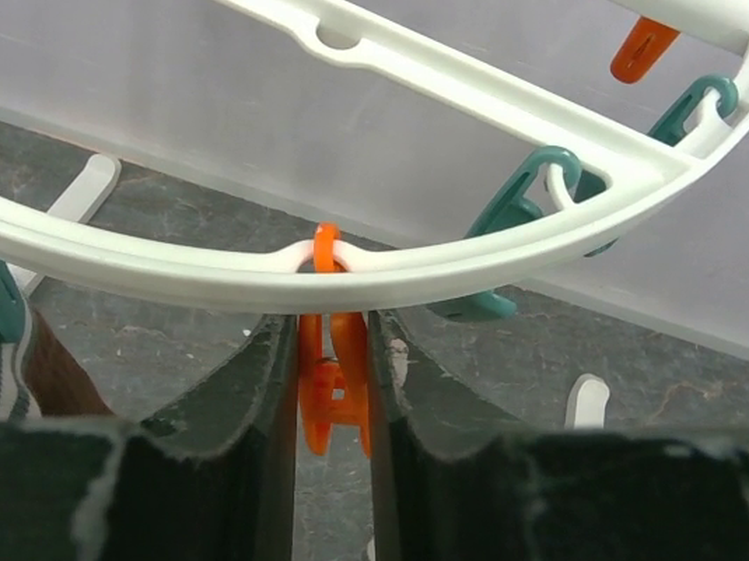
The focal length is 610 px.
(1) Of the teal clip at <483, 308> and the orange clip at <331, 378>, which is nearer to your fingertips?
Solution: The orange clip.
